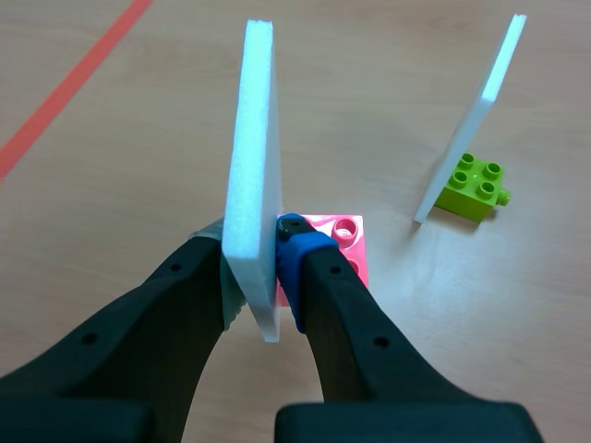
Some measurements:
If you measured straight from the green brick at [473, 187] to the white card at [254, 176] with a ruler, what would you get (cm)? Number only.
17.9

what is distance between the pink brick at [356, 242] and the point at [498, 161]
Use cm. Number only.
17.1

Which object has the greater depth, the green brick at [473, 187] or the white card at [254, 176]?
green brick

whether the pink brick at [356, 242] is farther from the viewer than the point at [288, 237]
Yes.

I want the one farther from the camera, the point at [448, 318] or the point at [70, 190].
point at [70, 190]

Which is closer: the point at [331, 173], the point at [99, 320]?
point at [99, 320]

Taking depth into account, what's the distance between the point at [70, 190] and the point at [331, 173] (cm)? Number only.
18.1

